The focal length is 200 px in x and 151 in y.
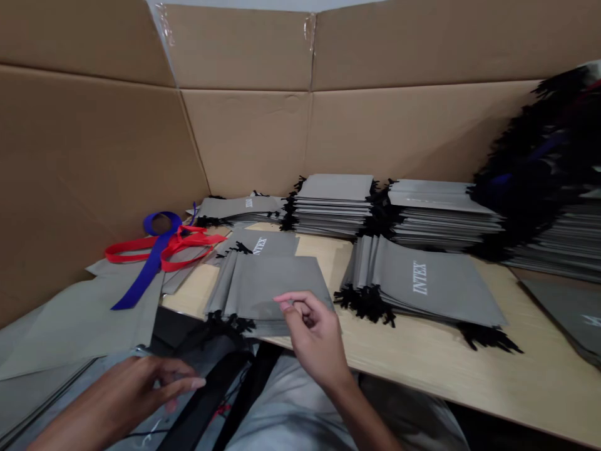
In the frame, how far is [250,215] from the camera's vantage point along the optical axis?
0.581m

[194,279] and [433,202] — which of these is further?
[433,202]

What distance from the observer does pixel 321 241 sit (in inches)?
21.43

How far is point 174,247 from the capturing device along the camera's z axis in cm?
43.8

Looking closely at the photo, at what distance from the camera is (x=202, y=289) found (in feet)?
1.224

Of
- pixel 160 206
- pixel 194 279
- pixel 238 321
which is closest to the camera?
pixel 238 321

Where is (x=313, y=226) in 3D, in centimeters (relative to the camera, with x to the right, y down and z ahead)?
(3.4, 0.2, 53.6)

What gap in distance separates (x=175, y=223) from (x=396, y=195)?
584mm

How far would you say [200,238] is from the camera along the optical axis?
0.498 m

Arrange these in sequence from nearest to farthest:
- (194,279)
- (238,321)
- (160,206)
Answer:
1. (238,321)
2. (194,279)
3. (160,206)

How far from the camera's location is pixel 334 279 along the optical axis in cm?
41.9

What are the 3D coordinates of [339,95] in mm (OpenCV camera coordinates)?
(105, -483, 555)

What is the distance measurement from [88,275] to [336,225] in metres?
0.563

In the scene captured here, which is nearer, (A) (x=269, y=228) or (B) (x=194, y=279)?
(B) (x=194, y=279)

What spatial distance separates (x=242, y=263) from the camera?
393mm

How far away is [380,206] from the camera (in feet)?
1.511

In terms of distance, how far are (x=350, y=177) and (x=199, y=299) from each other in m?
0.549

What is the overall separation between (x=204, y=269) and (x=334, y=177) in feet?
1.561

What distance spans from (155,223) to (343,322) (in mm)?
522

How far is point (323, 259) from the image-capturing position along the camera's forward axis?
1.554 feet

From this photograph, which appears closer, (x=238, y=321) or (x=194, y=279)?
(x=238, y=321)

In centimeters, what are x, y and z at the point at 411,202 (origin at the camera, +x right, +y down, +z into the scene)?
(25.3, -7.2, 48.4)

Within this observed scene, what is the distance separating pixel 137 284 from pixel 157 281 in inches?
1.30
